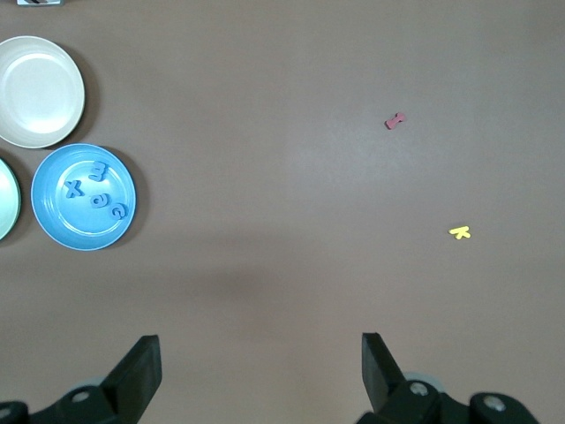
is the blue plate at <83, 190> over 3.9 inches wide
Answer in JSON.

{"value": true}

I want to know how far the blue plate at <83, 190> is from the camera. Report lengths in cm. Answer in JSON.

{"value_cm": 64.9}

